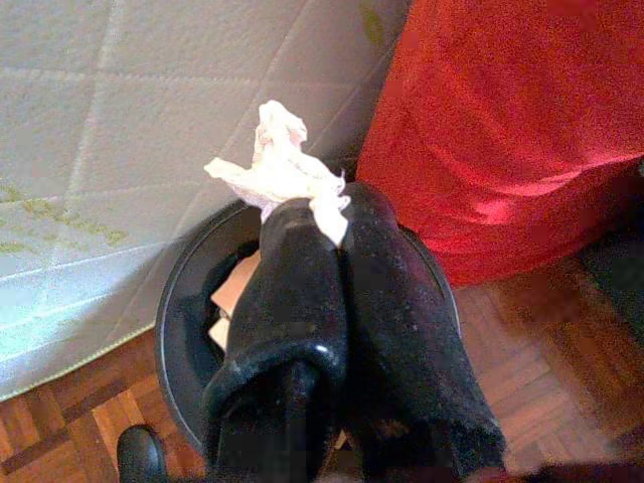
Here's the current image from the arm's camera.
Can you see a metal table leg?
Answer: No.
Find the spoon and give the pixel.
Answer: Not in the image.
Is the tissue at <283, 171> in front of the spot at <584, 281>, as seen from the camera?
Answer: Yes.
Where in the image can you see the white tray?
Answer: Not found.
